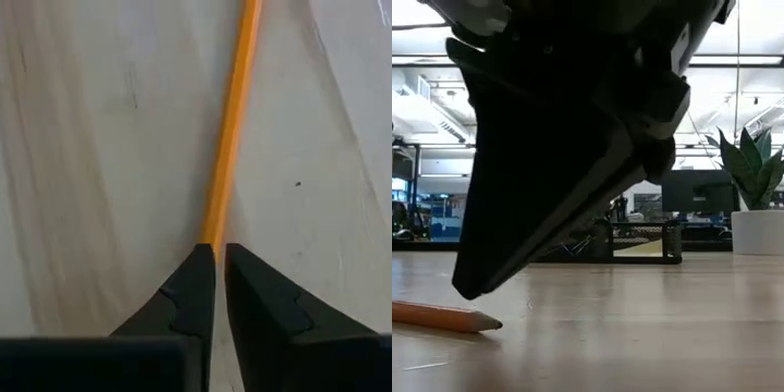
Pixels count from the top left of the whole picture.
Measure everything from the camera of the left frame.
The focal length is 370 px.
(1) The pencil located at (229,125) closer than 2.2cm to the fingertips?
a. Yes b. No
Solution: b
